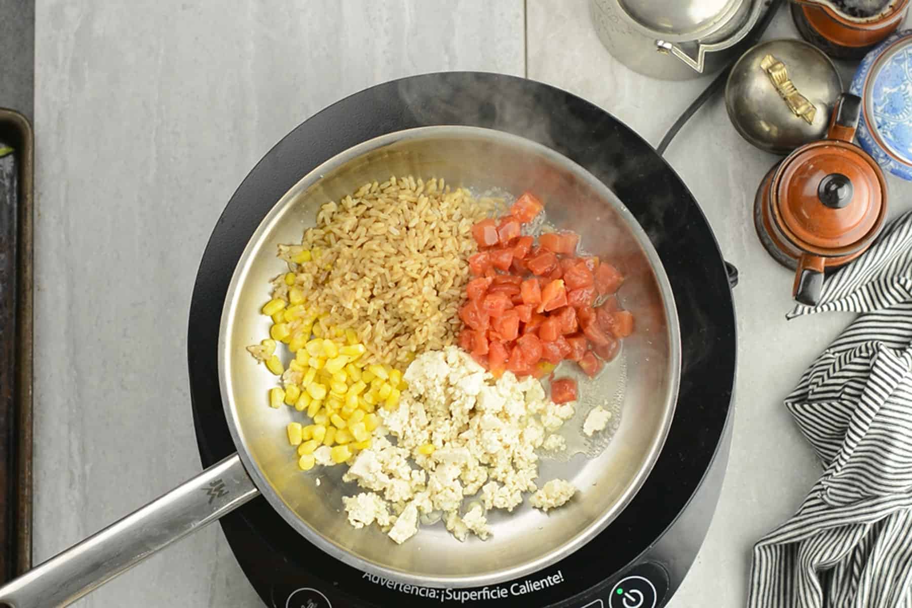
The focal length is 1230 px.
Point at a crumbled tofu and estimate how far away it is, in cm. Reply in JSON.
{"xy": [457, 441], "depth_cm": 69.0}
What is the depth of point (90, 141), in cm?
79.8
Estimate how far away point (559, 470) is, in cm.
70.6
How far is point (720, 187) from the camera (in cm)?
76.8
